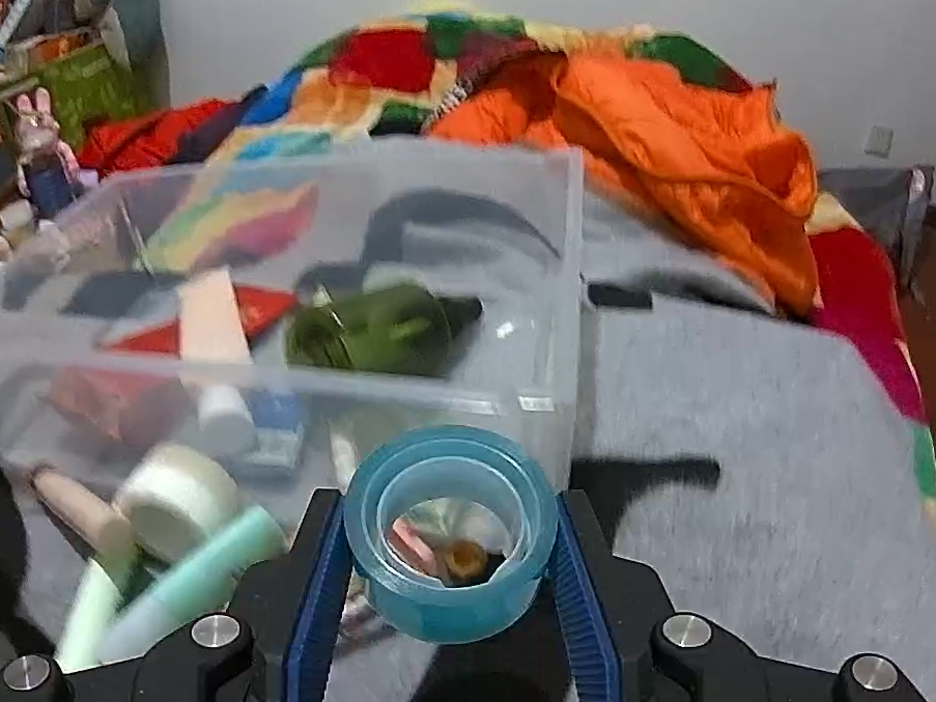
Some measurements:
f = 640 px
<question>Taking the blue tape roll at (434,461) as the fixed target, in which direction, right or left, must the orange cloth at (711,158) travel within the frame?</question>
<answer>left</answer>
<question>Check this for me: is the blue tape roll at (434,461) wider than 3 in? Answer yes or no.</question>
<answer>no</answer>
<question>Relative to where the orange cloth at (711,158) is, is the white tape roll at (175,499) farther from the lens or closer to it?</question>
<answer>closer</answer>
<question>The white tape roll at (175,499) is where the orange cloth at (711,158) has to end up. Which way does it move, left or right?</question>
<answer>left</answer>
